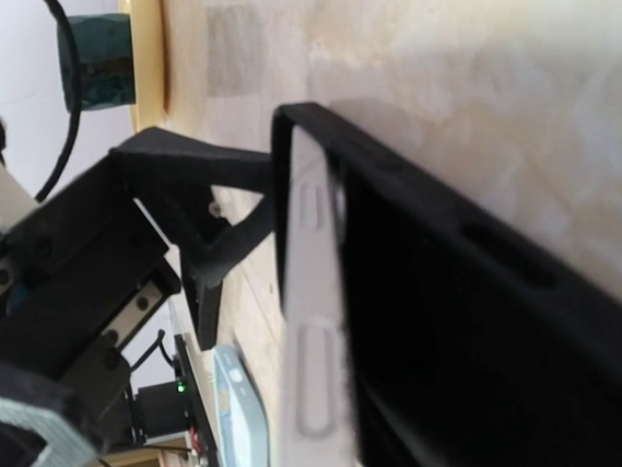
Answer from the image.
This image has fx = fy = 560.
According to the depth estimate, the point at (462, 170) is 0.10 metres from the camera.
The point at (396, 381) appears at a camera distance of 0.13 metres.
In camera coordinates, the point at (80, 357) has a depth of 0.18 metres.
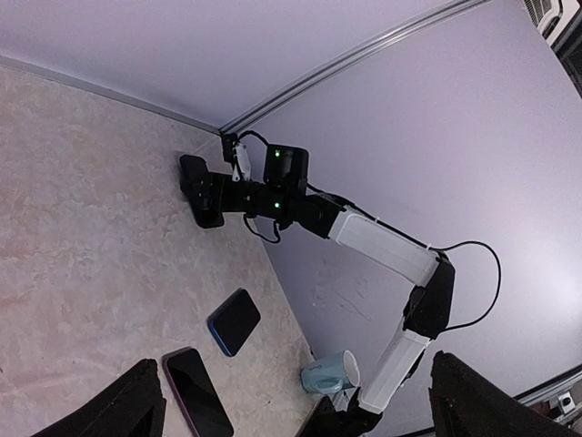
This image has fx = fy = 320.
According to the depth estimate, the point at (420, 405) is 0.72 metres from the camera.
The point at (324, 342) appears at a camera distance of 0.82 metres.
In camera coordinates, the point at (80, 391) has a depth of 0.25 metres.
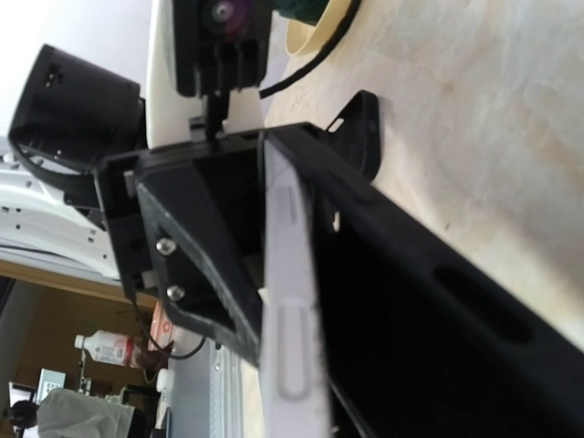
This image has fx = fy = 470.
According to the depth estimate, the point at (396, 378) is 0.08 metres from the camera.
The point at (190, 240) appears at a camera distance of 0.14 metres.
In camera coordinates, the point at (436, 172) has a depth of 0.24 metres.
